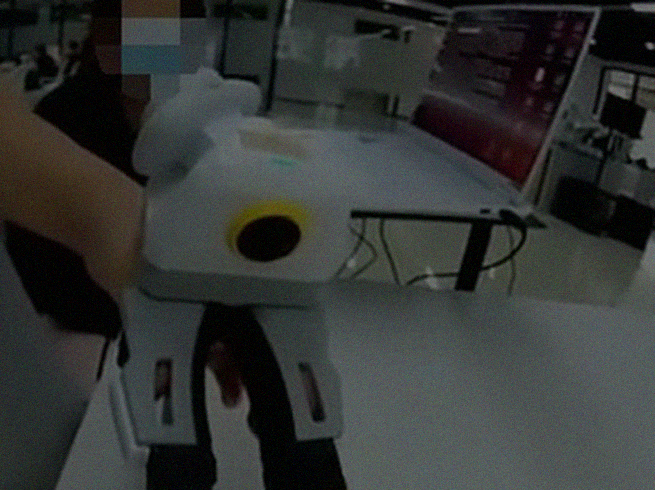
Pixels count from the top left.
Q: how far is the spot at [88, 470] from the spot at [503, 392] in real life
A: 376 mm.
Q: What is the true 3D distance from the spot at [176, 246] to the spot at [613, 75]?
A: 6988 mm.
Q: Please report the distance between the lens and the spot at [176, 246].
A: 158 mm.
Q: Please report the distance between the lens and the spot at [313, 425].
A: 170 mm.
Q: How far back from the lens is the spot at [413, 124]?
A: 763 mm.
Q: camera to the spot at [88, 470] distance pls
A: 263 mm.
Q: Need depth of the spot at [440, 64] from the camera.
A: 722 mm.
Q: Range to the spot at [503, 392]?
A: 435 mm.
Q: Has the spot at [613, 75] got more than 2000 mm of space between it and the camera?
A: Yes.
